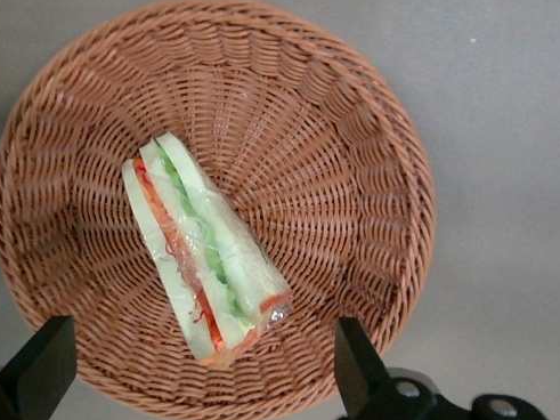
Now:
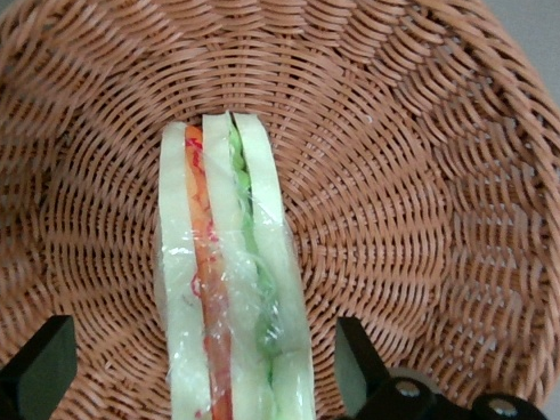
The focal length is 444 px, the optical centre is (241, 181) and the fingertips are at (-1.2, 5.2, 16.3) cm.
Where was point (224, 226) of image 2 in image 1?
[171, 208]
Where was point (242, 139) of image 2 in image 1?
[166, 152]
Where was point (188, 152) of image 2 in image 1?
[138, 176]
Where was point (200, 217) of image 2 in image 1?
[158, 210]
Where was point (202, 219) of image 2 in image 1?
[160, 211]
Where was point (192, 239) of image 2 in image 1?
[158, 225]
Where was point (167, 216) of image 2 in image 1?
[140, 218]
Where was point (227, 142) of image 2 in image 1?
[158, 158]
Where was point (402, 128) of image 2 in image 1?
[309, 115]
